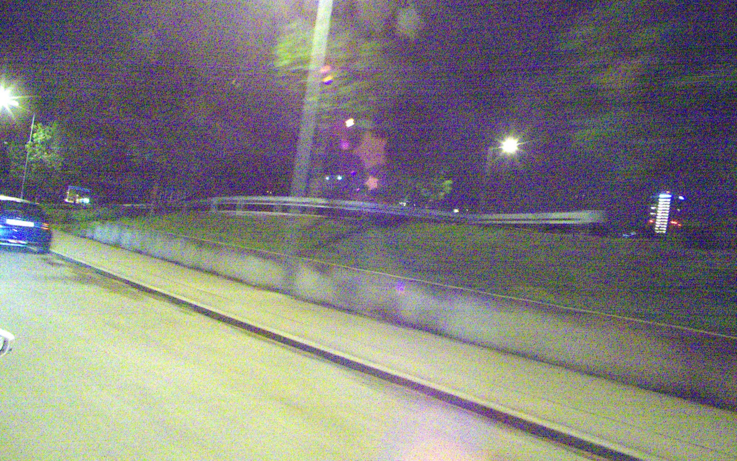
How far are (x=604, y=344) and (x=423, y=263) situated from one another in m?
3.79

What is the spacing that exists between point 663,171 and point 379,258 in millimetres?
6437

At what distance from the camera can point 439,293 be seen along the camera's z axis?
714 centimetres

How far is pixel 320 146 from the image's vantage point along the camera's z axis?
38.8 feet

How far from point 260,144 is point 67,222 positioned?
35.7 metres

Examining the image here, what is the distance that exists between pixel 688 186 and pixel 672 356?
551cm

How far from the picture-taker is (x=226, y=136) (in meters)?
52.5

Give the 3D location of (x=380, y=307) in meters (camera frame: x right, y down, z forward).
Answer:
(0.22, 1.33, 7.81)

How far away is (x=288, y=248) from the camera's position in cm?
1026

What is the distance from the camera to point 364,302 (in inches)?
317

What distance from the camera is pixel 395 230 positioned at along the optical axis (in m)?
11.5

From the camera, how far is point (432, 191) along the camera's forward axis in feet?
119

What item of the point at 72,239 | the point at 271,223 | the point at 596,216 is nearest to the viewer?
the point at 596,216

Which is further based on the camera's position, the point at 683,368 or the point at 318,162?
the point at 318,162

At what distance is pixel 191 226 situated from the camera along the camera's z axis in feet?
45.1

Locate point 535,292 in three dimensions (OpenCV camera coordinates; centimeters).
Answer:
(288, 87, 659)

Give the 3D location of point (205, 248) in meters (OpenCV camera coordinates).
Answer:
(-5.01, 0.23, 11.51)

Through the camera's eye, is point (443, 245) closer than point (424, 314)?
No

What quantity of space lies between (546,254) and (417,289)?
10.3 ft

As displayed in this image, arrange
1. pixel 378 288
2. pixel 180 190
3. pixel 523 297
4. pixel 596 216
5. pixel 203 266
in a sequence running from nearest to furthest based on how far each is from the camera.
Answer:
1. pixel 523 297
2. pixel 378 288
3. pixel 596 216
4. pixel 203 266
5. pixel 180 190

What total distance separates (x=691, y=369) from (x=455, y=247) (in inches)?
198

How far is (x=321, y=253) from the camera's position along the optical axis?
31.6 feet
